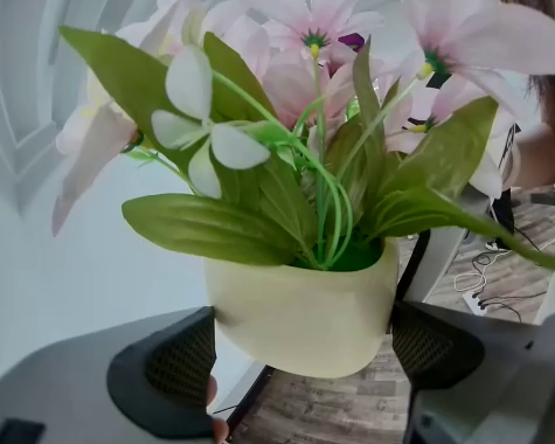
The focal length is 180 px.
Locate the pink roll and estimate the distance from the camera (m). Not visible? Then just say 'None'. None
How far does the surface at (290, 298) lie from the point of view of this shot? 0.072 m
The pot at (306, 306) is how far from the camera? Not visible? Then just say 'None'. 0.070 m
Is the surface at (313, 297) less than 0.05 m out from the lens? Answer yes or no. no
